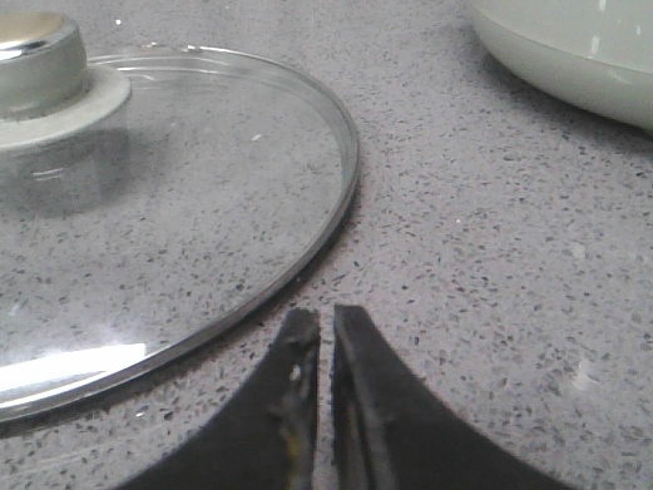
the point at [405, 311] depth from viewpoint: 18.9 centimeters
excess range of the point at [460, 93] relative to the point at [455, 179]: 5.8 centimeters
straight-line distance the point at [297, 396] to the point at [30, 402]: 11.9 centimeters
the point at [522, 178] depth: 23.9 centimeters
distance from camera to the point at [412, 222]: 22.3 centimeters
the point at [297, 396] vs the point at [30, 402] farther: The point at [30, 402]
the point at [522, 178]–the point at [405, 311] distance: 8.5 centimeters
